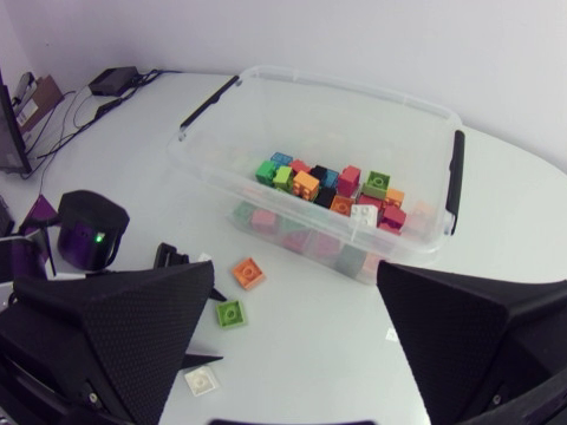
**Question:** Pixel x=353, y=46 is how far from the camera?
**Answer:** Estimated at 18.3 in.

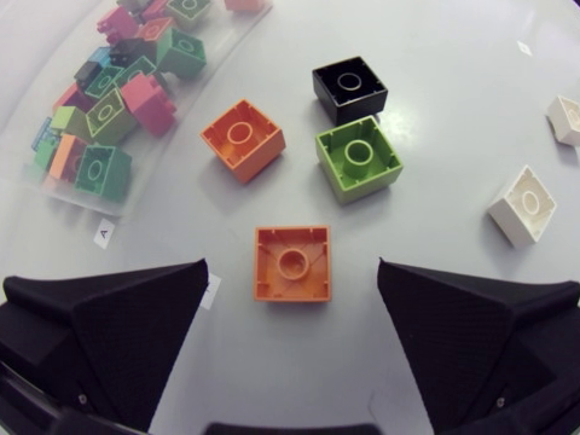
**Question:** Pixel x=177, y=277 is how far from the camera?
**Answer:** Estimated at 3.2 in.

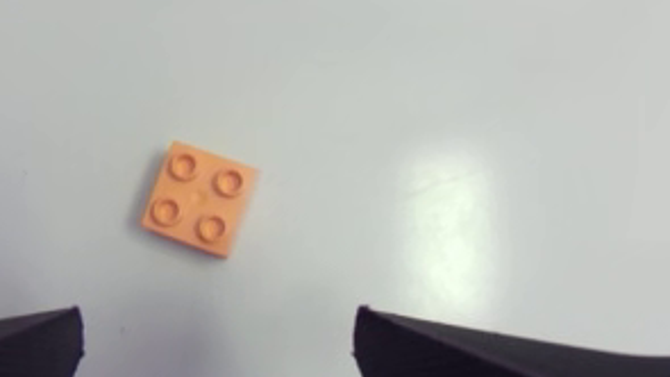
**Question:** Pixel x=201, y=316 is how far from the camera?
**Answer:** Estimated at 7.0 in.

